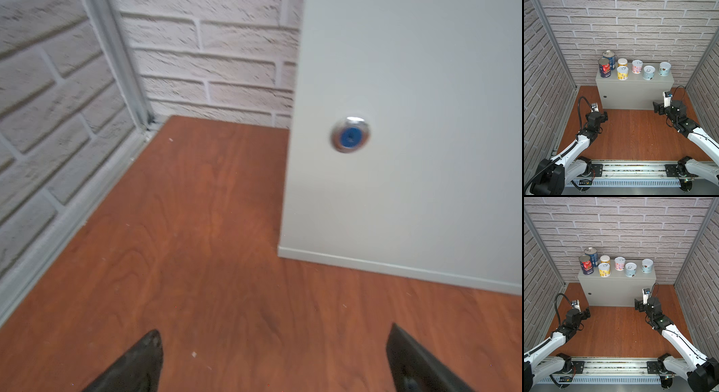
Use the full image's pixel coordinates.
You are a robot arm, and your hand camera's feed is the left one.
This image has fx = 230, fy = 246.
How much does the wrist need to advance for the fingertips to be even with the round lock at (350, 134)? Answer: 10.3 cm.
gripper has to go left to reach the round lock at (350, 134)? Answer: Nope.
